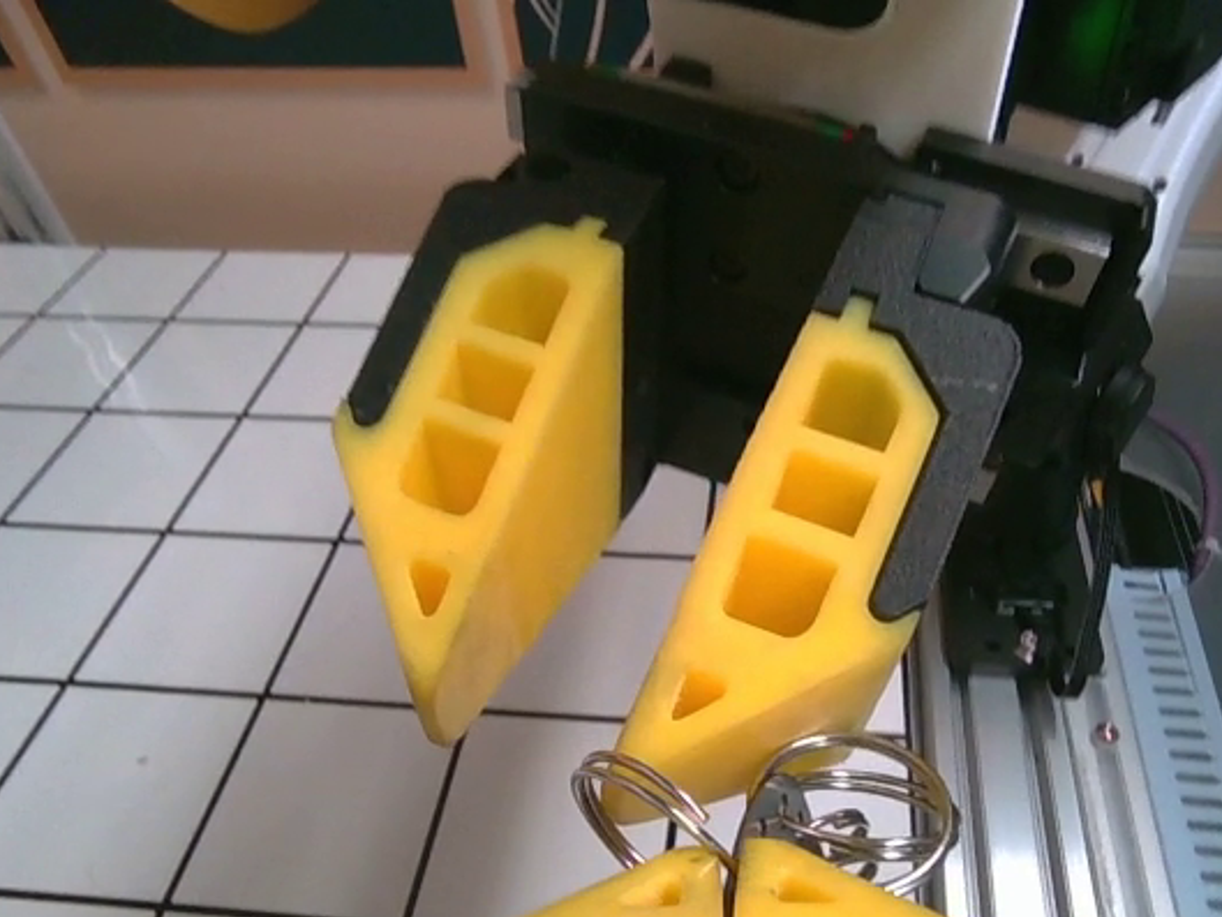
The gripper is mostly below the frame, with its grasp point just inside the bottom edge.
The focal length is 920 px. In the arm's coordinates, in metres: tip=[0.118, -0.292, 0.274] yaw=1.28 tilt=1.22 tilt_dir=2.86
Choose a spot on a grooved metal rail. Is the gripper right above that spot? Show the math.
Grooved metal rail: at (1183, 763)
Where the gripper would land: below the image
Offset right in the image: about 0.197 m
Offset up in the image: about 0.166 m
Image right, in the arm's axes = (cos(yaw), sin(yaw)) = (cos(1.28), sin(1.28)) = (0.287, 0.958)
Image up, in the arm's axes = (-sin(yaw), cos(yaw)) = (-0.958, 0.287)
Move = offset right * image right + offset up * image up = 0.197 * (0.287, 0.958) + 0.166 * (-0.958, 0.287) = (-0.102, 0.236) m
Goal = tip + move = (0.118, -0.292) + (-0.102, 0.236) = (0.016, -0.056) m
Length of the move = sqrt((-0.102)^2 + 0.236^2) = 0.257 m
Lined up (within 0.02 m)? 0.257 >= 0.02, so no
